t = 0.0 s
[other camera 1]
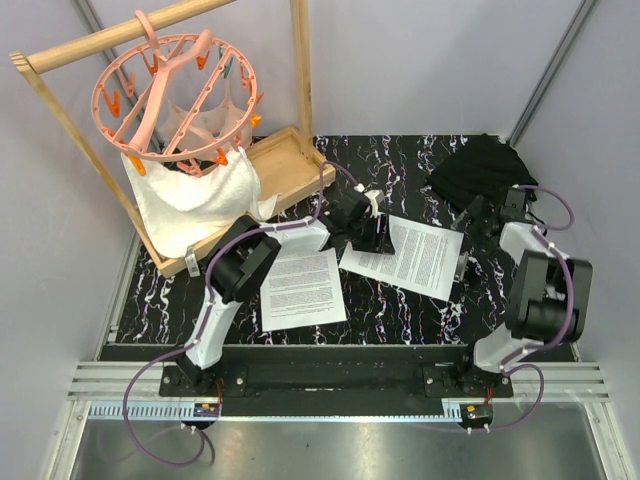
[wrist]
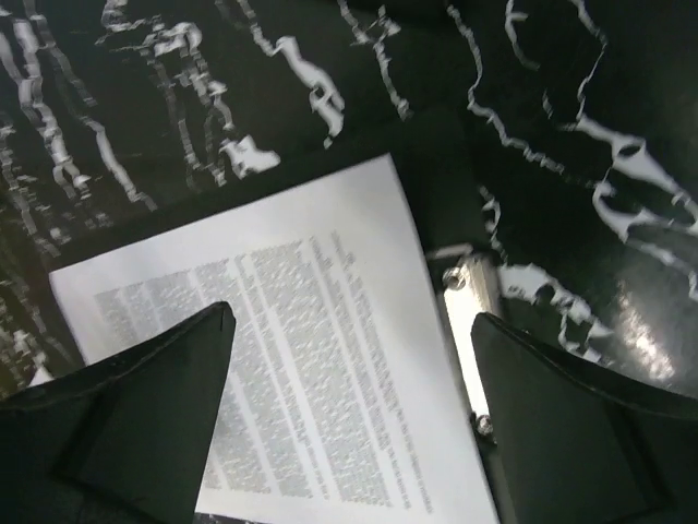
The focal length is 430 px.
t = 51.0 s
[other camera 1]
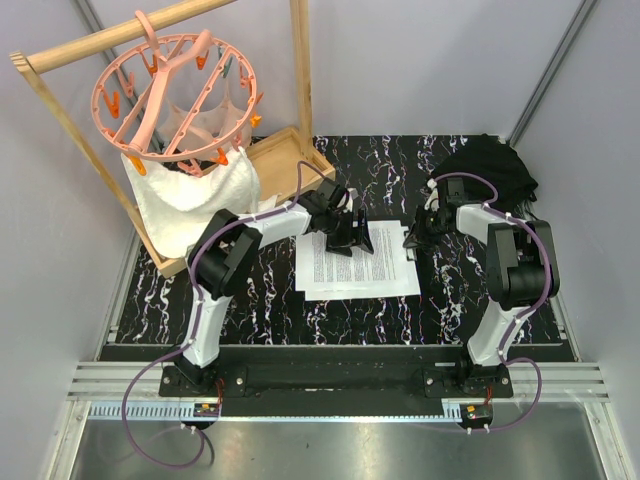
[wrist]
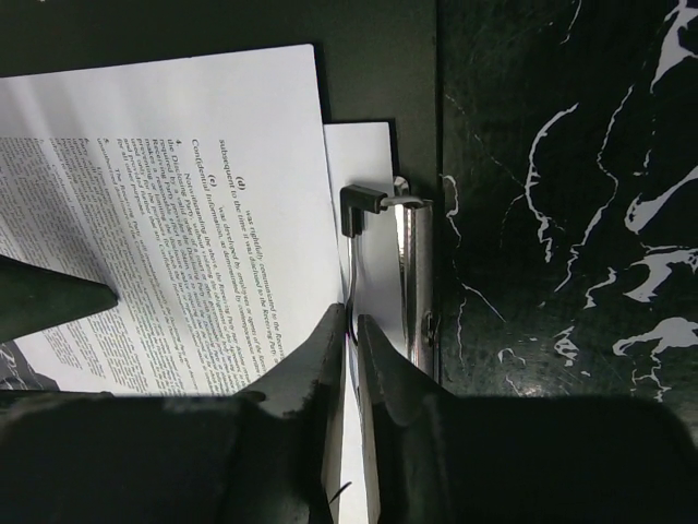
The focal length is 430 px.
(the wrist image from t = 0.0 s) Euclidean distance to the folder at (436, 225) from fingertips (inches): 2.7
